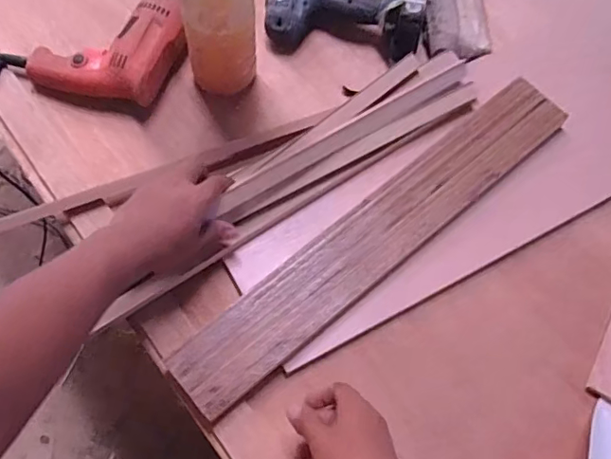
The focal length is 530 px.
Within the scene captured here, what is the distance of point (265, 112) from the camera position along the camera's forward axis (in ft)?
2.336

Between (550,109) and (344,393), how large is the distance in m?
0.465

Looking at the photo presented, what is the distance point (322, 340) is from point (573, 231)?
350mm

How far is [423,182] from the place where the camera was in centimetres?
65.0

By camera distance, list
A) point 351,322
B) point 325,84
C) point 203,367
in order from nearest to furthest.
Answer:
1. point 203,367
2. point 351,322
3. point 325,84

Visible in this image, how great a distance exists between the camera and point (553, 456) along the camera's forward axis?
0.539m

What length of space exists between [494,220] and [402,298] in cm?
15.6

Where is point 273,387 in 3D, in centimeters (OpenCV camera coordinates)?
(-3.5, 17.2, 55.4)

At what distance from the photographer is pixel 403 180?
64.9 centimetres

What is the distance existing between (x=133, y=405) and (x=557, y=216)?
1109 mm

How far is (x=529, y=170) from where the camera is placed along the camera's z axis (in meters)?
0.697

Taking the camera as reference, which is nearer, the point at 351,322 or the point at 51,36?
the point at 351,322

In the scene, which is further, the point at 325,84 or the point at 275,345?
the point at 325,84

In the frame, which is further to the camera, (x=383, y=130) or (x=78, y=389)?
(x=78, y=389)

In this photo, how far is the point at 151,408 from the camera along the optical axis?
51.73 inches

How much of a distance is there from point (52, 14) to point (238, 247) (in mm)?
473

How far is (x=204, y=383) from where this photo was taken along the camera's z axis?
0.521m

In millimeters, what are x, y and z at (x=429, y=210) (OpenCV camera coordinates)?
(144, -19, 633)

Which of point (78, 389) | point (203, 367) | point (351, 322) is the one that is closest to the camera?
point (203, 367)

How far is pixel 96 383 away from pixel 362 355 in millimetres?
1012

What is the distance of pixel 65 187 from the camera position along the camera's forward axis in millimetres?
638

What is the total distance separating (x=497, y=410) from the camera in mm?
554

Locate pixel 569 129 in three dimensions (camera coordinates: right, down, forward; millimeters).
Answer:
(342, -125, 731)
